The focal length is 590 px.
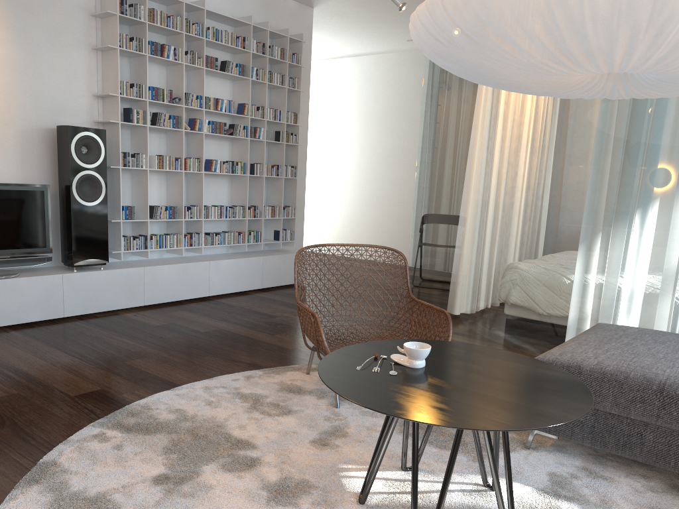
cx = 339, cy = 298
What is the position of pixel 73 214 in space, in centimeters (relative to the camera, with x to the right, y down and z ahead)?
(-184, -58, 407)

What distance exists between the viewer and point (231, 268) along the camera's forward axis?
17.2ft

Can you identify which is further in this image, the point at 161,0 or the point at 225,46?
the point at 225,46

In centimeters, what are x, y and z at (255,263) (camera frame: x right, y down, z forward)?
(-78, -33, 547)

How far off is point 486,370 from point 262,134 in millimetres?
4162

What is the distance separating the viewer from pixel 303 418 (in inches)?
103

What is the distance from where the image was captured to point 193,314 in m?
4.49

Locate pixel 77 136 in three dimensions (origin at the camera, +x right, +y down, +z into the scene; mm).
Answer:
(-1786, -1104, 4003)

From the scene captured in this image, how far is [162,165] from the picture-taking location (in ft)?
15.4

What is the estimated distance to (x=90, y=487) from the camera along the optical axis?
1958 mm

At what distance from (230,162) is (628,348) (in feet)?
12.5

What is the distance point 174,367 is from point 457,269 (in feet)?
6.13

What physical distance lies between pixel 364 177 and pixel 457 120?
4524 mm

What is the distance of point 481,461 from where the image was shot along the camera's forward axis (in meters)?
2.09

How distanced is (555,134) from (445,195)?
769mm

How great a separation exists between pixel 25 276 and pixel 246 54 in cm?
274

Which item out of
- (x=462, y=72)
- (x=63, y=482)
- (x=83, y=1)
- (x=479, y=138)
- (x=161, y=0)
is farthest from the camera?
(x=161, y=0)

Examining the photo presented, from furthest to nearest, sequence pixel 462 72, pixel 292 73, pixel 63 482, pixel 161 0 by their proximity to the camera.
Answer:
pixel 292 73 > pixel 161 0 > pixel 462 72 > pixel 63 482

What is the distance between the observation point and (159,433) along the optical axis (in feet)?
7.86

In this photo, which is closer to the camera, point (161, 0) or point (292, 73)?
point (161, 0)

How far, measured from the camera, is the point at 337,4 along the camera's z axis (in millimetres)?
5850

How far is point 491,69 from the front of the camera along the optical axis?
2.02m

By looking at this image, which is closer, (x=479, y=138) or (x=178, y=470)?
(x=178, y=470)
